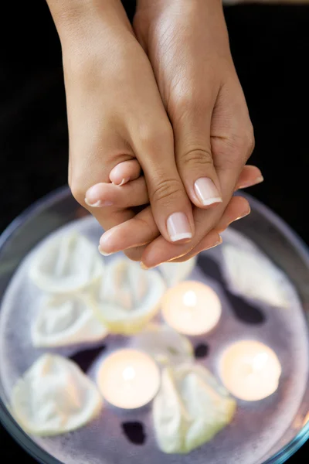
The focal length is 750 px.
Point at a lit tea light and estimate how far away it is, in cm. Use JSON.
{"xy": [128, 379], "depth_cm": 47.0}
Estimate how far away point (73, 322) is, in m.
0.493
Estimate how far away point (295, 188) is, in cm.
62.2
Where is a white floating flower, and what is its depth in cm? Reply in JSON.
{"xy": [54, 397], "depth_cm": 45.7}
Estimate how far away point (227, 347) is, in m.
0.488
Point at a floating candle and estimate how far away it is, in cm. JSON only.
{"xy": [249, 370], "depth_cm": 47.7}
